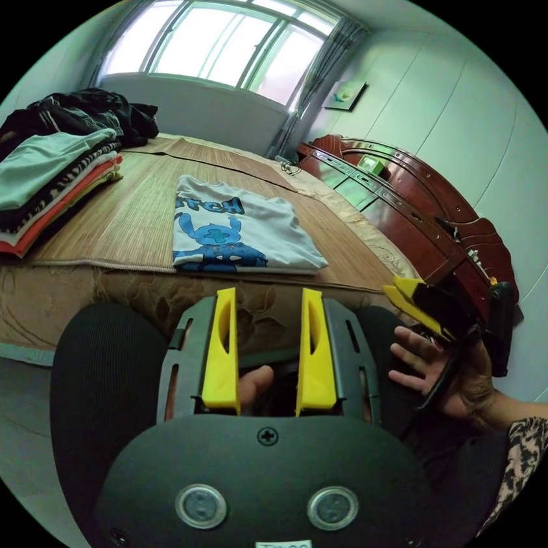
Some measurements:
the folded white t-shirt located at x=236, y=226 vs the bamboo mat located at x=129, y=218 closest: the bamboo mat
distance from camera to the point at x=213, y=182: 66.7 cm
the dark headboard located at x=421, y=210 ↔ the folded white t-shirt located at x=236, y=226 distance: 117.6 cm
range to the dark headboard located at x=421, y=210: 91.8 cm
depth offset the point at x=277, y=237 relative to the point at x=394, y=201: -59.6 cm
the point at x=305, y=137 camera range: 231.9 cm
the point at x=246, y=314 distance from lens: 33.0 cm
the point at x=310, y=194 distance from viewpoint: 124.1 cm
